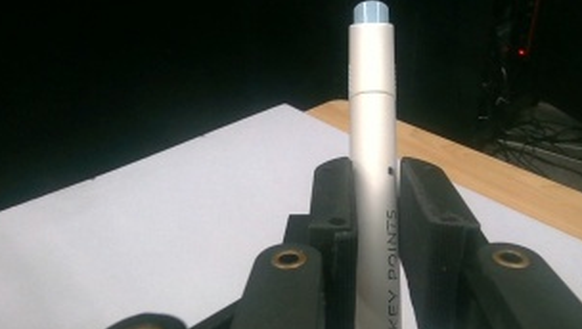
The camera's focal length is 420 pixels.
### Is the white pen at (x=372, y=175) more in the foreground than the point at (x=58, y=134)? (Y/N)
Y.

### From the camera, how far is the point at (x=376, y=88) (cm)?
9.2cm.

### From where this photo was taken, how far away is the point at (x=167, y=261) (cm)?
33.4cm.

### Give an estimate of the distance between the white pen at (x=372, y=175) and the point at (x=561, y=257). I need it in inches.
11.2in.

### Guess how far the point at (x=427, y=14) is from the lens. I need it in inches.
54.7in.

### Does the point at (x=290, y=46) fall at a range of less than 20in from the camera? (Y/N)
N.

